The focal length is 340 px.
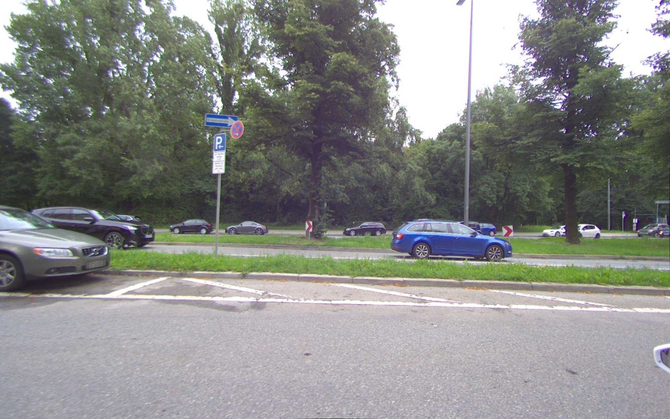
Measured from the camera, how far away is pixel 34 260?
19.3 feet

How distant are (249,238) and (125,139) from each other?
28.3m

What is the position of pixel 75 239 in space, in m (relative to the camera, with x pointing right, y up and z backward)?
(-4.85, -0.49, -6.37)

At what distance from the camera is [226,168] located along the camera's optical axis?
37965mm

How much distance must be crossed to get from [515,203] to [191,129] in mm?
42417

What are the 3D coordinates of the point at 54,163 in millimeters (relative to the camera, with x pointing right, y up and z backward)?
(-31226, 5117, -37846)

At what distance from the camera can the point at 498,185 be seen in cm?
4353

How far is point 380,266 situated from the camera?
7.74m

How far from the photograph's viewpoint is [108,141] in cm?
3762

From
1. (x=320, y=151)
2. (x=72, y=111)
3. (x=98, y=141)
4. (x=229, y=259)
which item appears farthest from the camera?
(x=72, y=111)

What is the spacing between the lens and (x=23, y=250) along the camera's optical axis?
584cm

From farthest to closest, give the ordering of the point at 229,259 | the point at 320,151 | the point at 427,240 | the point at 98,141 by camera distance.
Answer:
the point at 98,141
the point at 320,151
the point at 427,240
the point at 229,259

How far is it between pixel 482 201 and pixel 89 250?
50.4m

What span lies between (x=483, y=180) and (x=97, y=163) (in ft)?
146

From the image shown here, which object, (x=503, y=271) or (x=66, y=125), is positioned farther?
(x=66, y=125)

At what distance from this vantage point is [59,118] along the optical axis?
126ft

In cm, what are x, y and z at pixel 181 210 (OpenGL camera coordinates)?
(-1933, 21, -4257)

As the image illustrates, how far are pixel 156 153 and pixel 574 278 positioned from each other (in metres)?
43.4

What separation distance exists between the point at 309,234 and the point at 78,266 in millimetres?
12148

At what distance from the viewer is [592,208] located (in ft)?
226

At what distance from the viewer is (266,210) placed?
167 feet

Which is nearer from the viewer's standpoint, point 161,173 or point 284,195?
point 161,173

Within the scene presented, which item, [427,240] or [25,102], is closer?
[427,240]
